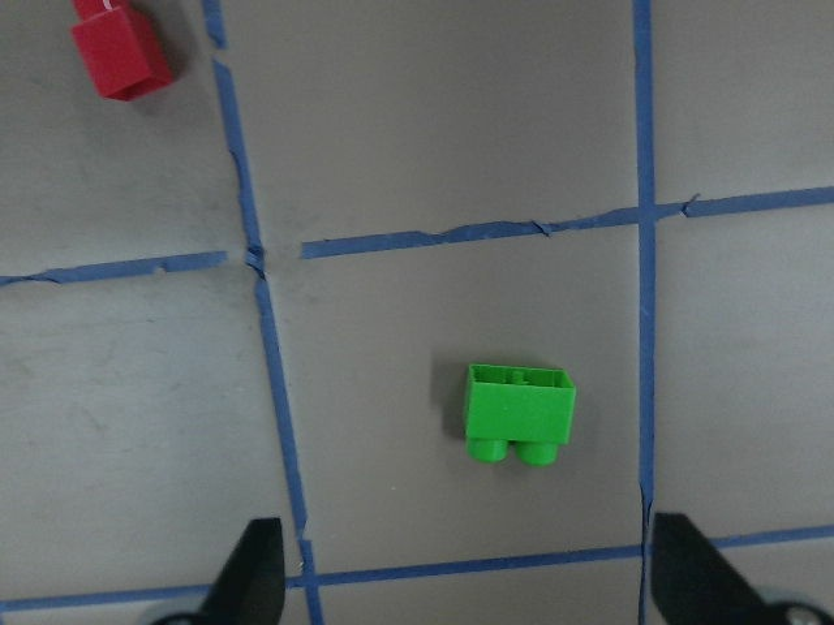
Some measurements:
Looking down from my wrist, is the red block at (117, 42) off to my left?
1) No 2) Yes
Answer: 2
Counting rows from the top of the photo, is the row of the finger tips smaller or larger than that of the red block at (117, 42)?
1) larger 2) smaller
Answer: 1
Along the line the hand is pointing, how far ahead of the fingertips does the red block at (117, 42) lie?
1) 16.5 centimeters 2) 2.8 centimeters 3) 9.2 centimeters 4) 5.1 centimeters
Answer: 1
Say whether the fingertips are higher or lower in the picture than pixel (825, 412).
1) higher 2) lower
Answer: 2
